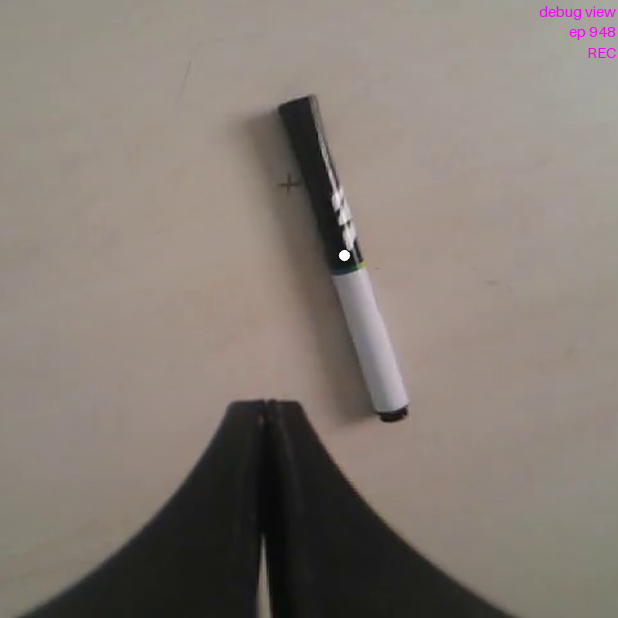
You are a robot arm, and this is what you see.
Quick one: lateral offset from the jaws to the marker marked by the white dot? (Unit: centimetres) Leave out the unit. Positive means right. 3.4
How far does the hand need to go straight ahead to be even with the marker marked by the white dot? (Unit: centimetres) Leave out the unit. 16.3
